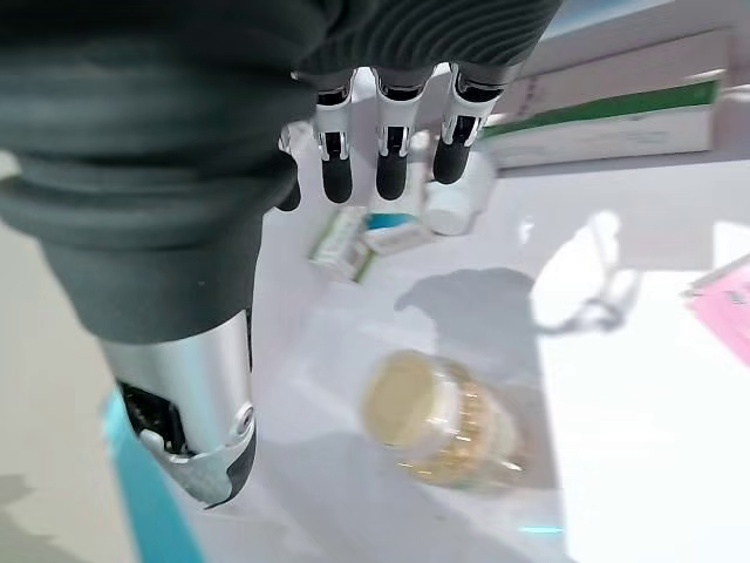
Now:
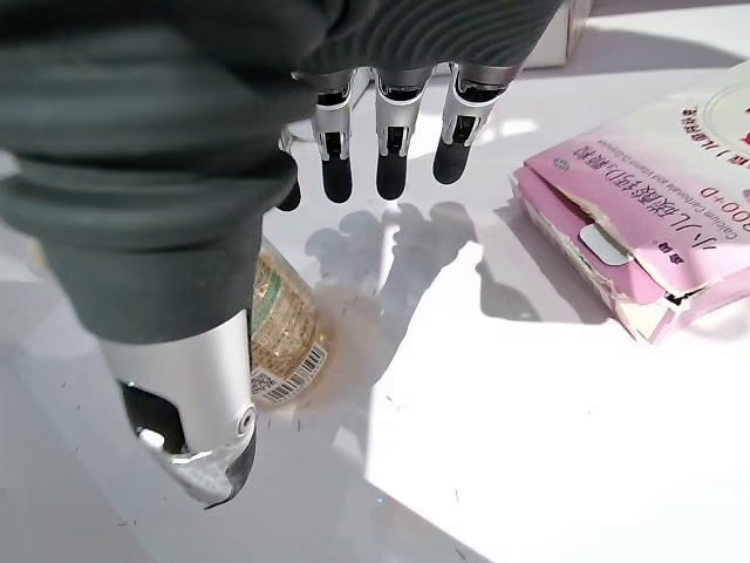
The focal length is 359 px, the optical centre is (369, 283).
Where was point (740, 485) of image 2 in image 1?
out of view
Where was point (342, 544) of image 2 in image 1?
out of view
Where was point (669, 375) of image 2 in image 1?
out of view
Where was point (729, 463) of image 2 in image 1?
out of view
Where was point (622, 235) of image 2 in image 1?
out of view
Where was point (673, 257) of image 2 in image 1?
out of view
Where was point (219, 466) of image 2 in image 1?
on the gripper
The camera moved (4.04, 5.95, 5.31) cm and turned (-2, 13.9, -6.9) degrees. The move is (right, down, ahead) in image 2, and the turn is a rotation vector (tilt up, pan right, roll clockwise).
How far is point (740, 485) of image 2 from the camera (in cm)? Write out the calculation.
Match in image 1: out of view, so can't triangulate
Depth by eye ≈ 9.0 cm
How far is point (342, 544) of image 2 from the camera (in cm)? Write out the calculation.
Match in image 1: out of view, so can't triangulate
Depth by eye ≈ 11.8 cm
